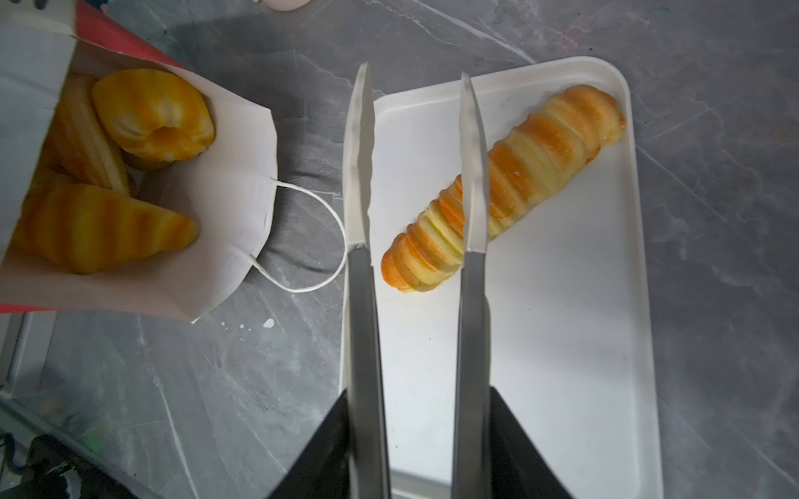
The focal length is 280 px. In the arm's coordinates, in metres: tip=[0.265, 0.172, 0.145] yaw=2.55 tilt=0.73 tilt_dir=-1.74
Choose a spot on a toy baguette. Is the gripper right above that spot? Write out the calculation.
Toy baguette: pixel (532, 159)
Where the gripper would land: (414, 401)
Offset right in the picture ≈ 0.049 m
Offset up in the picture ≈ 0.119 m
Picture right, in the arm's axes = (cos(yaw), sin(yaw)) = (cos(2.55), sin(2.55)) = (-0.830, 0.558)
Picture up, in the arm's axes = (-sin(yaw), cos(yaw)) = (-0.558, -0.830)
Move = offset right × picture right + offset up × picture up = 0.049 × (-0.830, 0.558) + 0.119 × (-0.558, -0.830) = (-0.107, -0.071) m
New position = tip + move = (0.265, 0.172) + (-0.107, -0.071) = (0.158, 0.101) m
Distance to move = √((-0.107)² + (-0.071)²) = 0.128 m
Lined up (within 0.02 m)? 0.128 ≥ 0.02, so no
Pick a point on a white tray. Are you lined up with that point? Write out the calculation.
White tray: pixel (562, 345)
Where the gripper would land: (414, 401)
Offset right in the picture ≈ 0.061 m
Offset up in the picture ≈ 0.001 m
Picture right, in the arm's axes = (cos(yaw), sin(yaw)) = (cos(2.55), sin(2.55)) = (-0.830, 0.558)
Picture up, in the arm's axes = (-sin(yaw), cos(yaw)) = (-0.558, -0.830)
Move = offset right × picture right + offset up × picture up = 0.061 × (-0.830, 0.558) + 0.001 × (-0.558, -0.830) = (-0.051, 0.033) m
New position = tip + move = (0.265, 0.172) + (-0.051, 0.033) = (0.214, 0.205) m
Distance to move = √((-0.051)² + 0.033²) = 0.061 m
Lined up (within 0.02 m)? 0.061 ≥ 0.02, so no
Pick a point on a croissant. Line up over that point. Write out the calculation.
Croissant: pixel (108, 229)
Where the gripper would land: (414, 401)
Offset right in the picture ≈ -0.316 m
Offset up in the picture ≈ 0.092 m
Picture right, in the arm's axes = (cos(yaw), sin(yaw)) = (cos(2.55), sin(2.55)) = (-0.830, 0.558)
Picture up, in the arm's axes = (-sin(yaw), cos(yaw)) = (-0.558, -0.830)
Move = offset right × picture right + offset up × picture up = -0.316 × (-0.830, 0.558) + 0.092 × (-0.558, -0.830) = (0.211, -0.253) m
New position = tip + move = (0.265, 0.172) + (0.211, -0.253) = (0.476, -0.081) m
Distance to move = √(0.211² + (-0.253)²) = 0.329 m
Already lined up (within 0.02 m)? 0.329 ≥ 0.02, so no
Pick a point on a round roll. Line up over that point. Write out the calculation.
Round roll: pixel (151, 117)
Where the gripper would land: (414, 401)
Offset right in the picture ≈ -0.282 m
Offset up in the picture ≈ 0.192 m
Picture right, in the arm's axes = (cos(yaw), sin(yaw)) = (cos(2.55), sin(2.55)) = (-0.830, 0.558)
Picture up, in the arm's axes = (-sin(yaw), cos(yaw)) = (-0.558, -0.830)
Move = offset right × picture right + offset up × picture up = -0.282 × (-0.830, 0.558) + 0.192 × (-0.558, -0.830) = (0.127, -0.317) m
New position = tip + move = (0.265, 0.172) + (0.127, -0.317) = (0.392, -0.145) m
Distance to move = √(0.127² + (-0.317)²) = 0.341 m
Already lined up (within 0.02 m)? 0.341 ≥ 0.02, so no
